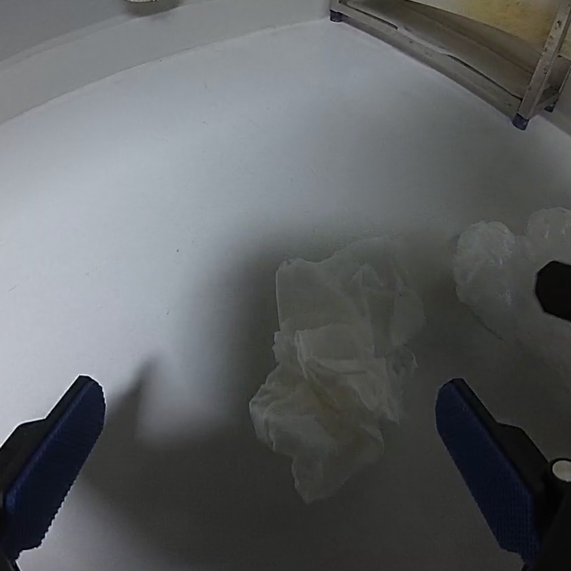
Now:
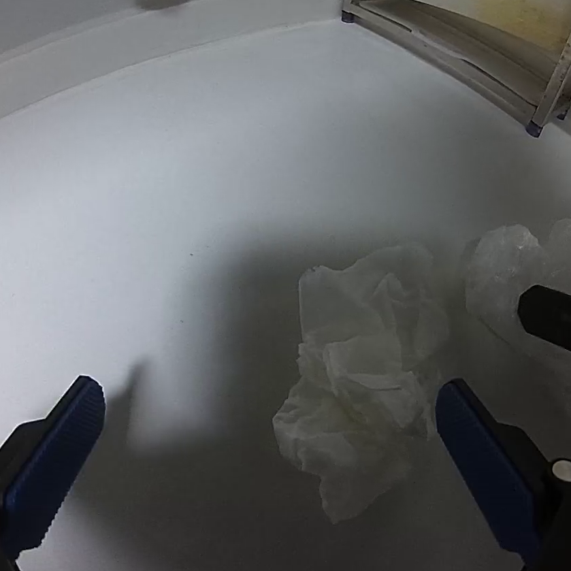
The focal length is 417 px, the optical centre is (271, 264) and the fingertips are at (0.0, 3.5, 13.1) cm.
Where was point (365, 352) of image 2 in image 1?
[338, 339]
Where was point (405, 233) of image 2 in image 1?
[389, 225]
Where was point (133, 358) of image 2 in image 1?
[140, 356]
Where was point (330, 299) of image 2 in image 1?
[306, 289]
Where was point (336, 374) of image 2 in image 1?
[305, 359]
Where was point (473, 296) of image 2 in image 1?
[464, 285]
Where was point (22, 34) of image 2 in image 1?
[18, 43]
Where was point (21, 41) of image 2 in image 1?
[16, 49]
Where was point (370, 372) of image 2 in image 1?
[341, 357]
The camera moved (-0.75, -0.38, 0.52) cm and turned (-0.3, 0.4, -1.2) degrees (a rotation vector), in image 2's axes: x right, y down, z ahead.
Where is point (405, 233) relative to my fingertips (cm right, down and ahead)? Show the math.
In image 1: (389, 225)
Lens distortion: too large to triangulate
Depth by eye ≈ 18.9 cm
Right of the camera ≈ 6.3 cm
Down from the camera ≈ -1.5 cm
Offset = (right, down, depth) − fingertips = (6.3, -1.5, 18.9) − (0.0, 3.5, 13.1) = (6.3, -5.0, 5.8) cm
Would closing now pinch that exact spot? no
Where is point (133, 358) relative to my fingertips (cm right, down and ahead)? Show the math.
In image 1: (140, 356)
Lens distortion: small
With the camera's turn undone = (140, 356) rotated by (0.3, -0.4, 1.2) degrees = (135, 351)
Shift in y = 351 − 358 = -7 px, too small to triangulate
Depth by eye ≈ 14.4 cm
Right of the camera ≈ -5.0 cm
Down from the camera ≈ 3.4 cm
Offset = (right, down, depth) − fingertips = (-5.0, 3.4, 14.4) − (0.0, 3.5, 13.1) = (-5.0, -0.1, 1.3) cm
Would closing now pinch that exact spot? maybe
